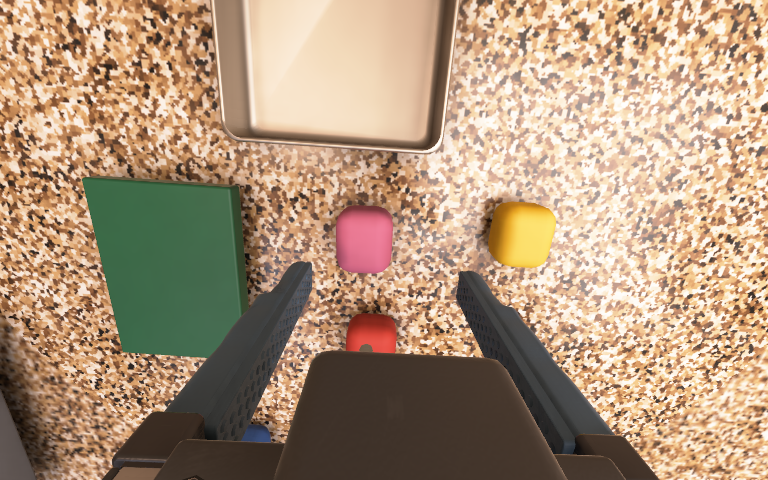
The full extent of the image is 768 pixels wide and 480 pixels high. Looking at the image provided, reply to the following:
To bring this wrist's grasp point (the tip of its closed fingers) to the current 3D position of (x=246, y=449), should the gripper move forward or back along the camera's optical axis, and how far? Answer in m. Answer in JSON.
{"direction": "back", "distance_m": 0.114}

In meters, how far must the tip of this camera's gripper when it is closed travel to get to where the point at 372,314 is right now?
0.09

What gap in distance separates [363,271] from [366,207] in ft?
0.14

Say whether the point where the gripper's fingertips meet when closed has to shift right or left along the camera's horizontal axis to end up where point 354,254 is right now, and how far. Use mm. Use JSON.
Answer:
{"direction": "left", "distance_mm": 20}

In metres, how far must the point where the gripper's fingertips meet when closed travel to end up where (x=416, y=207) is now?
0.08

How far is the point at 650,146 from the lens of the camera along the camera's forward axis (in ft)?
0.68

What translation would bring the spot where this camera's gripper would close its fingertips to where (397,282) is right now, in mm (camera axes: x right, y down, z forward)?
(10, 12, 76)

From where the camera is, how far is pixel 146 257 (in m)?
0.22

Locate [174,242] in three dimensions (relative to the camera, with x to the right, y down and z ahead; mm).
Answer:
(-148, 2, 212)

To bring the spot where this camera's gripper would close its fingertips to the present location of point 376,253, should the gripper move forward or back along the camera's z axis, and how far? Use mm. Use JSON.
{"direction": "forward", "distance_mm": 33}

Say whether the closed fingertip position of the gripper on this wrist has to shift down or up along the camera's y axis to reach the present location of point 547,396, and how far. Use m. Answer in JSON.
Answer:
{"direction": "down", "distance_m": 0.021}

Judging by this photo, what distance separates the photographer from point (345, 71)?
7.61 inches

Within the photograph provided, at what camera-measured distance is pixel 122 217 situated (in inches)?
8.15

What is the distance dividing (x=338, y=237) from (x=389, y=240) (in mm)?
34

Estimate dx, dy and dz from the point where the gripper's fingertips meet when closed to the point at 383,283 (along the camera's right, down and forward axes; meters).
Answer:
(-0.001, 0.013, 0.077)

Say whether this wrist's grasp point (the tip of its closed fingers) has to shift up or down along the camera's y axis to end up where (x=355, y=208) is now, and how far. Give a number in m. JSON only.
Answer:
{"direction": "up", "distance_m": 0.044}

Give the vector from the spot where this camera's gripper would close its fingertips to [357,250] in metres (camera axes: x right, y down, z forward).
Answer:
(-0.018, -0.015, 0.032)

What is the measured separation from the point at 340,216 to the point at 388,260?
0.145ft

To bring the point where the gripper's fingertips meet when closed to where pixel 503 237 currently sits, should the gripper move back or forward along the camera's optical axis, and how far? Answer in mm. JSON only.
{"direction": "forward", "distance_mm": 33}

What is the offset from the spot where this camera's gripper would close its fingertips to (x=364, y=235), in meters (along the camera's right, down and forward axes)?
(-0.014, -0.025, 0.029)
